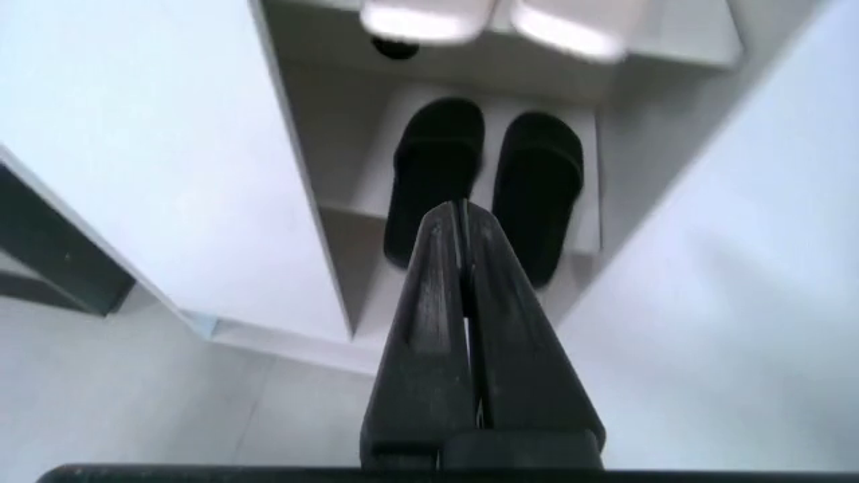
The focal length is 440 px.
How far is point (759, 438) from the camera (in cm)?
66.0
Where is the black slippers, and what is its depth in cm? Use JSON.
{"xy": [436, 160], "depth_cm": 47.0}
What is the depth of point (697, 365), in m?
0.683
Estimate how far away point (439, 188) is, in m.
0.460
